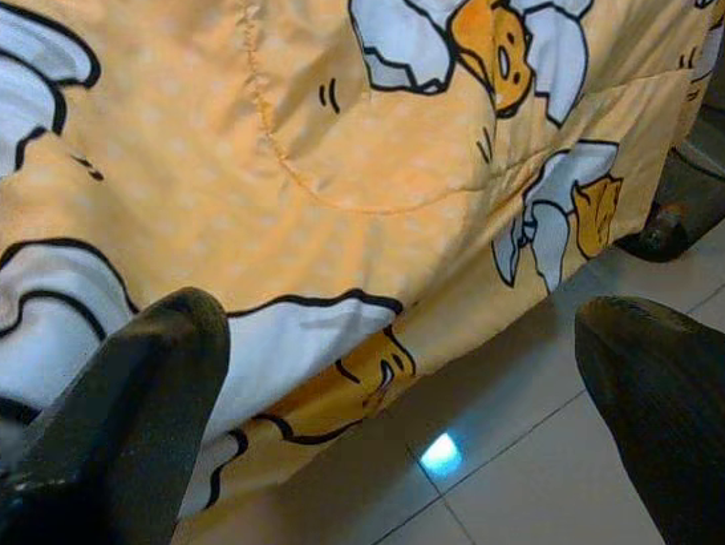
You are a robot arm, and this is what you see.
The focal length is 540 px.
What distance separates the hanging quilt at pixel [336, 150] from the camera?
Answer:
Depth: 37.0 cm.
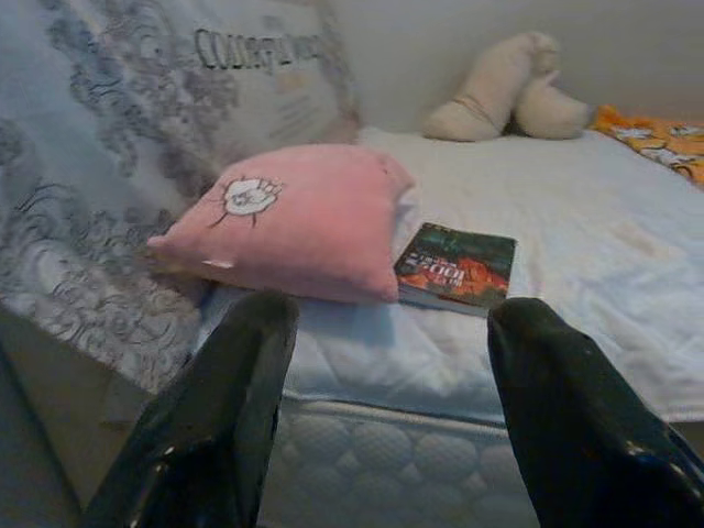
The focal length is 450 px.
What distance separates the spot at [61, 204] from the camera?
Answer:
Depth: 42.1 cm.
